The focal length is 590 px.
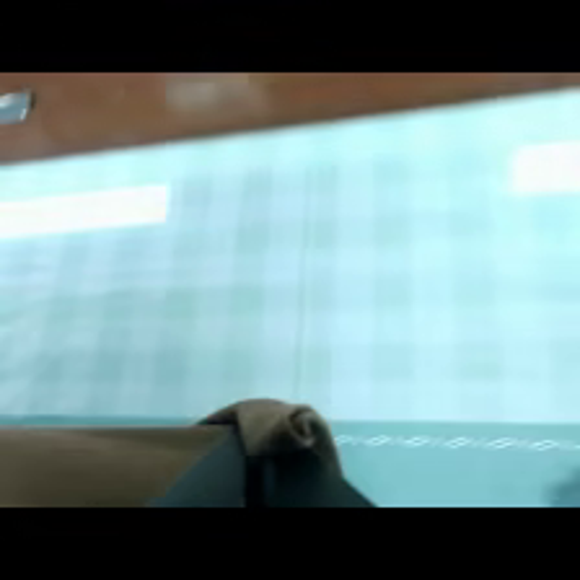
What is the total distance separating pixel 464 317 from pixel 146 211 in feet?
1.30

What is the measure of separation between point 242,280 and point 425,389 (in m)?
0.23

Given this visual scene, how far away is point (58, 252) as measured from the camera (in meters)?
0.75

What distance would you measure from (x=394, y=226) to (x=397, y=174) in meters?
0.06

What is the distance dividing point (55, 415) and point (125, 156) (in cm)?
34.6

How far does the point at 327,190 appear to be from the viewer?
672 millimetres

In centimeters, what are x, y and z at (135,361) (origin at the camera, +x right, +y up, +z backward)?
(-12.9, -4.4, -66.2)

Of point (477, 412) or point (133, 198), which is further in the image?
point (133, 198)

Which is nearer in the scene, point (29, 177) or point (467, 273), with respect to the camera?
point (467, 273)

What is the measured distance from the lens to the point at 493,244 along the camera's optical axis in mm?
593

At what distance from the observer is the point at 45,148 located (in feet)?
2.72

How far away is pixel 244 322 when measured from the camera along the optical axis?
641 mm

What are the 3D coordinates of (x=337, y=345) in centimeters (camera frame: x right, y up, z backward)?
(8.7, -2.4, -60.0)

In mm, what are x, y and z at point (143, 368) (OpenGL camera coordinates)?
(-119, -52, -655)

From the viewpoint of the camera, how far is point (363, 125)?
691 mm

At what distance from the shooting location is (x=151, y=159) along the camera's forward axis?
0.77m

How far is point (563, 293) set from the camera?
55.5 cm

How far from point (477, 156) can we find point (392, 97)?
0.426 ft

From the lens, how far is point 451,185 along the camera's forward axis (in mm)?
630
